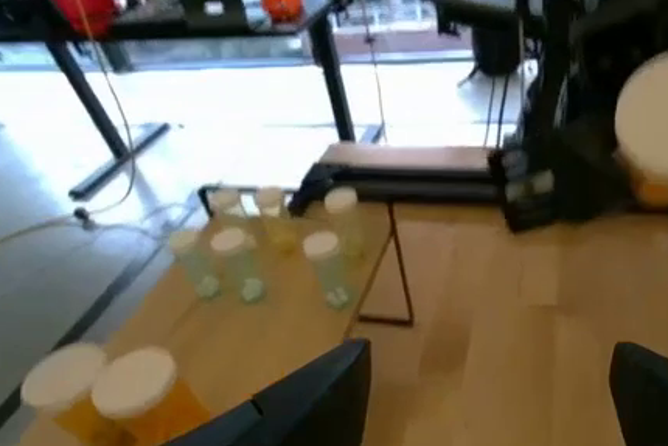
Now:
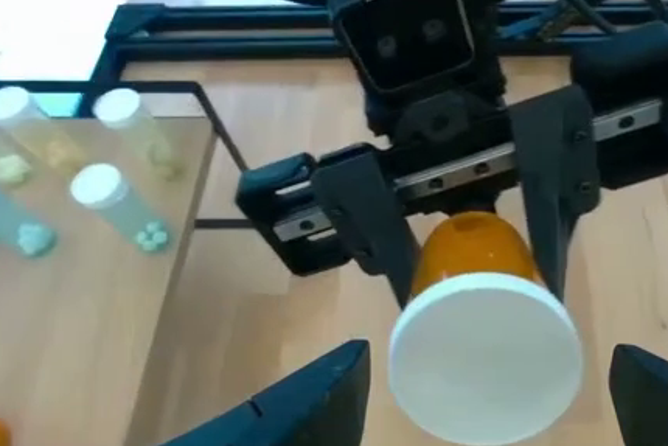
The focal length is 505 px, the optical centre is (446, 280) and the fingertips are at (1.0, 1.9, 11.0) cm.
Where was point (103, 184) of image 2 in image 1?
[325, 242]
